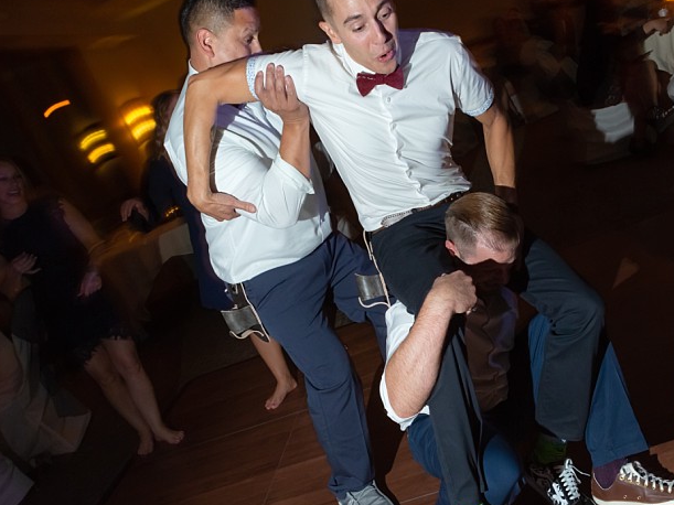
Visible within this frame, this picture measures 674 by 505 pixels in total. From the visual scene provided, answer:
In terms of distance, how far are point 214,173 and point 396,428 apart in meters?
1.20

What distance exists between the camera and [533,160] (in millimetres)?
5806

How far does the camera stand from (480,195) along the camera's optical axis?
1.91m

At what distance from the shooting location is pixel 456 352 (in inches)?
71.0

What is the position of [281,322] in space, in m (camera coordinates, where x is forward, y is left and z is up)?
(2.34, 0.16, -0.20)

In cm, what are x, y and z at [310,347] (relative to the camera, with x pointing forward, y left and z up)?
(235, 7, -27)

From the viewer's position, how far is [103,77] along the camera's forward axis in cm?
555

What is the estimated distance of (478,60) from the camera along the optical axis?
6744 millimetres

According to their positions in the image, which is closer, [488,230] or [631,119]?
[488,230]

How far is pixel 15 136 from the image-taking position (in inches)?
182

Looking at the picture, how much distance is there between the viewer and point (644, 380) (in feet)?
8.41

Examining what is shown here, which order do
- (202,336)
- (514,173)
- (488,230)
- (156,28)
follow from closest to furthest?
(488,230) < (514,173) < (202,336) < (156,28)

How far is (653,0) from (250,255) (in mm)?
5514

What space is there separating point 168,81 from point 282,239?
377cm

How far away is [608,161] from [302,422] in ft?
9.76

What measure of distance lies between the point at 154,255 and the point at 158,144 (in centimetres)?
163

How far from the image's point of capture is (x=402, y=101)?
202 centimetres

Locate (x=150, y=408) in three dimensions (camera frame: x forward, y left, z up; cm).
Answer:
(342, 76, -64)

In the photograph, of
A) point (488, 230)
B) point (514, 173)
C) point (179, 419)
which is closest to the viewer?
point (488, 230)

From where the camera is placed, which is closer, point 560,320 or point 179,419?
point 560,320

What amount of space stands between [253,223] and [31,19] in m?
3.32

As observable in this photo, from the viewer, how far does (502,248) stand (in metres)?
1.86

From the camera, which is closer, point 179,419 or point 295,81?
point 295,81
